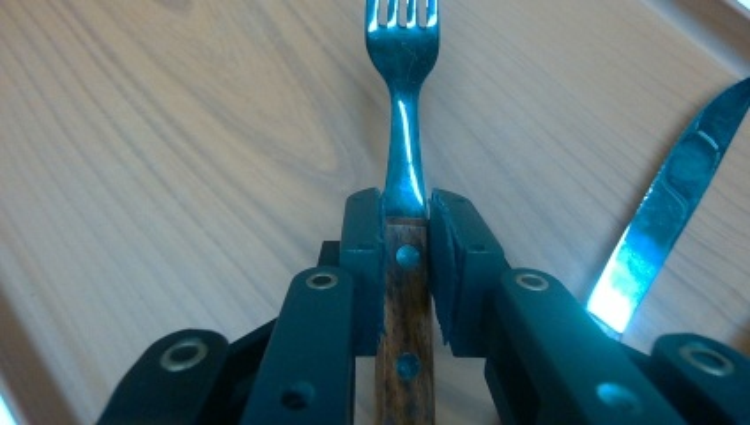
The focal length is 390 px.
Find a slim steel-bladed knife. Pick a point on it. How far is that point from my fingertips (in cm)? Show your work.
Where the fingertips would meet: pixel (404, 234), depth ≈ 11.2 cm
Slim steel-bladed knife: pixel (685, 172), depth ≈ 12.7 cm
Forward = object depth - fingertip depth = 12.7 - 11.2 = 1.5 cm
Right of the fingertips ≈ 9.5 cm
Down from the fingertips ≈ -2.0 cm
Total distance = sqrt(forward^2 + right^2 + down^2) = sqrt(1.5^2 + 9.5^2 + (-2.0)^2) = 9.8 cm
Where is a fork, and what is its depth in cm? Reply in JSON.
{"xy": [402, 43], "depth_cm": 9.9}
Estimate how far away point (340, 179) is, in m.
0.135
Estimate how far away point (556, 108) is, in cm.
13.9
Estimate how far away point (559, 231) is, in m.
0.129
